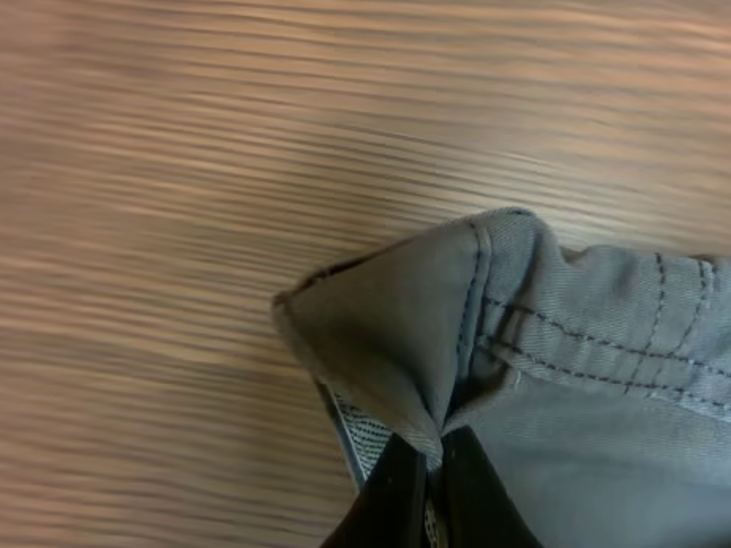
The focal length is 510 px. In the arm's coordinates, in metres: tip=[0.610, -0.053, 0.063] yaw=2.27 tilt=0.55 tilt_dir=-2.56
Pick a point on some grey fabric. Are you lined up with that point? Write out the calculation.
Grey fabric: at (697, 397)
Going straight down, the gripper lands at: (418, 391)
Offset right in the picture ≈ 0.085 m
Offset up in the picture ≈ 0.000 m
Picture right, in the arm's axes = (cos(yaw), sin(yaw)) = (cos(2.27), sin(2.27)) = (-0.644, 0.765)
Picture up, in the arm's axes = (-sin(yaw), cos(yaw)) = (-0.765, -0.644)
Move = offset right × picture right + offset up × picture up = 0.085 × (-0.644, 0.765) + 0.000 × (-0.765, -0.644) = (-0.055, 0.065) m
Target = tip + move = (0.610, -0.053) + (-0.055, 0.065) = (0.555, 0.012) m
Distance to move = √((-0.055)² + 0.065²) = 0.085 m
Lined up (within 0.02 m)? 0.085 ≥ 0.02, so no
